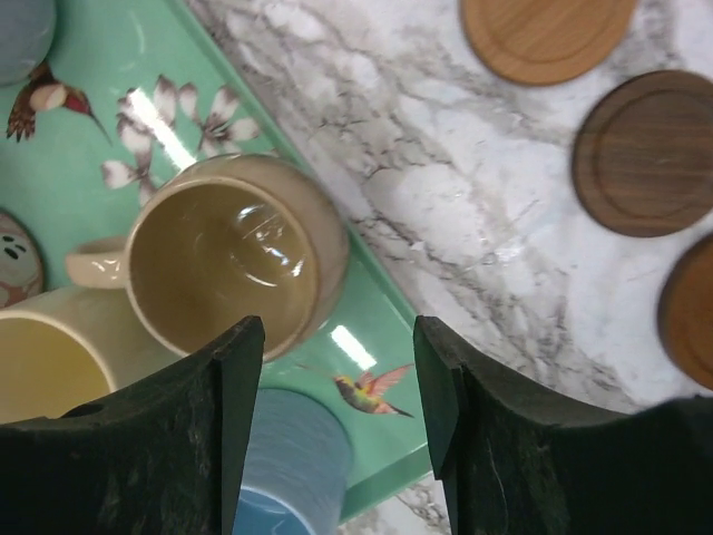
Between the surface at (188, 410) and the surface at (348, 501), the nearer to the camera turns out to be the surface at (188, 410).
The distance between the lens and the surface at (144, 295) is 7.7 inches.
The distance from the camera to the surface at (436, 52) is 9.5 inches.
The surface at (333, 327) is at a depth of 11.1 inches.
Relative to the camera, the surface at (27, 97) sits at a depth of 10.2 inches.
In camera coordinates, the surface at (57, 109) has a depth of 10.3 inches.
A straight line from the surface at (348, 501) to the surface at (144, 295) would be 8.3 inches long.
